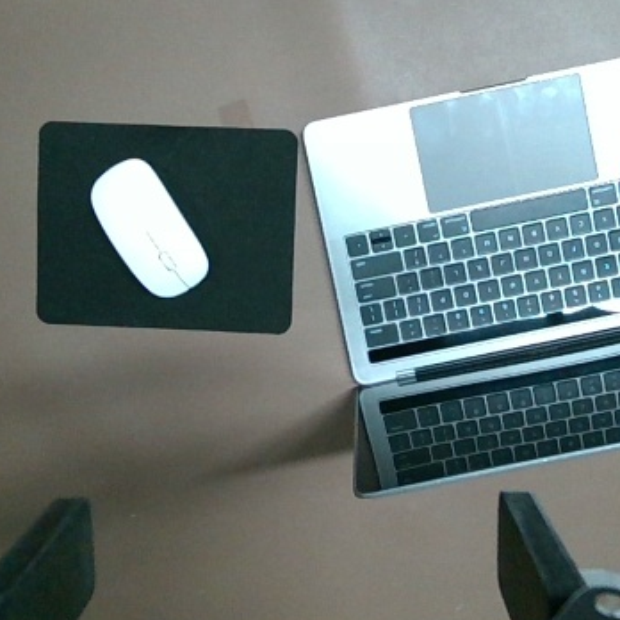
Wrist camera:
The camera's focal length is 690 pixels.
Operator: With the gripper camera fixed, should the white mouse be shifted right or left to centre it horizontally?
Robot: Right
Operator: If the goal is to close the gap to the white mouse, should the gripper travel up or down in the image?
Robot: Up
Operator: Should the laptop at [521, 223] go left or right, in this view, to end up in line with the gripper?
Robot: Left
